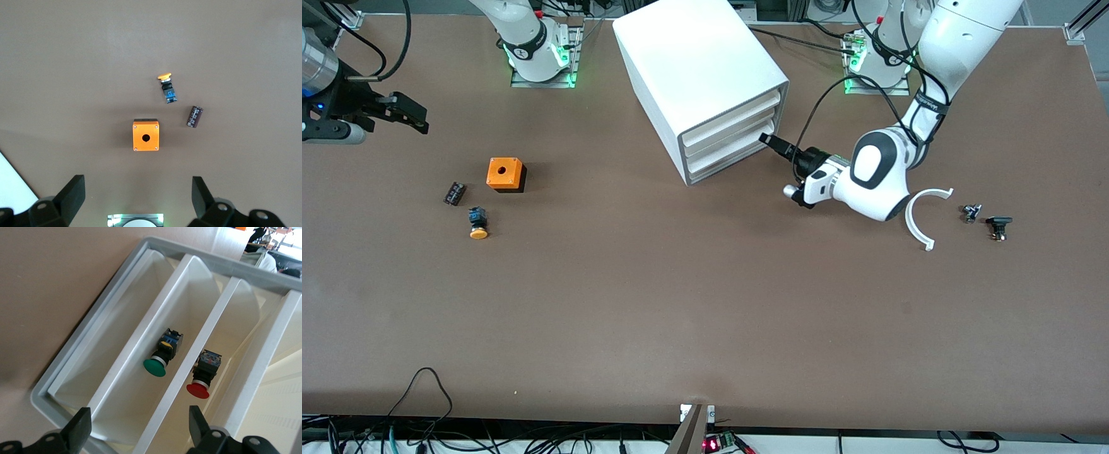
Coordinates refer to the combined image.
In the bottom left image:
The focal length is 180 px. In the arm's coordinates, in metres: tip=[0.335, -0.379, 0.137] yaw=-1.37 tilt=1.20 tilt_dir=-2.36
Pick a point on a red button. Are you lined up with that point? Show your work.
Red button: at (202, 376)
Where the gripper would land if lowered vertically: (41, 338)
Error right in the image ≈ 0.119 m
Error up in the image ≈ -0.108 m
Image right, in the arm's axes = (cos(yaw), sin(yaw)) = (cos(-1.37), sin(-1.37)) = (0.199, -0.980)
Image up, in the arm's axes = (-sin(yaw), cos(yaw)) = (0.980, 0.199)
Move = error right × image right + error up × image up = 0.119 × (0.199, -0.980) + (-0.108) × (0.980, 0.199) = (-0.082, -0.138) m
New position = tip + move = (0.335, -0.379) + (-0.082, -0.138) = (0.253, -0.517) m
Distance to move = √((-0.082)² + (-0.138)²) = 0.161 m
Lined up (within 0.02 m)? 0.161 ≥ 0.02, so no
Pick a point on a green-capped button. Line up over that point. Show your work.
Green-capped button: at (162, 355)
Where the gripper would land if lowered vertically: (41, 338)
Error right in the image ≈ 0.098 m
Error up in the image ≈ -0.075 m
Image right, in the arm's axes = (cos(yaw), sin(yaw)) = (cos(-1.37), sin(-1.37)) = (0.199, -0.980)
Image up, in the arm's axes = (-sin(yaw), cos(yaw)) = (0.980, 0.199)
Move = error right × image right + error up × image up = 0.098 × (0.199, -0.980) + (-0.075) × (0.980, 0.199) = (-0.054, -0.111) m
New position = tip + move = (0.335, -0.379) + (-0.054, -0.111) = (0.281, -0.490) m
Distance to move = √((-0.054)² + (-0.111)²) = 0.123 m
Lined up to begin with (within 0.02 m)? 0.123 ≥ 0.02, so no
